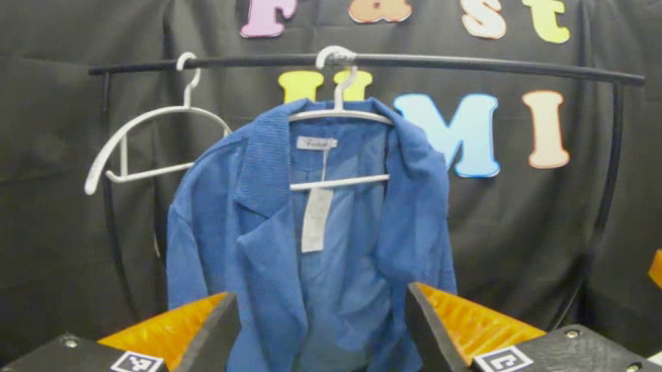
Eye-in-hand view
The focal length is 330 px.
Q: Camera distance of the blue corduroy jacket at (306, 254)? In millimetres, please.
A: About 447 millimetres from the camera.
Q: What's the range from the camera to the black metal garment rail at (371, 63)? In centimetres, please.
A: That's 39.6 centimetres.
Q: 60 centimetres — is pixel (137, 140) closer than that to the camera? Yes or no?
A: no
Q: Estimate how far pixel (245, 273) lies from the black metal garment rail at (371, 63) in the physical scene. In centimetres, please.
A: About 34.8 centimetres.
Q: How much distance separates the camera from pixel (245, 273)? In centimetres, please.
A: 37.7 centimetres.
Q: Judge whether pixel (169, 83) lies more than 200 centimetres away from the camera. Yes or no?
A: no
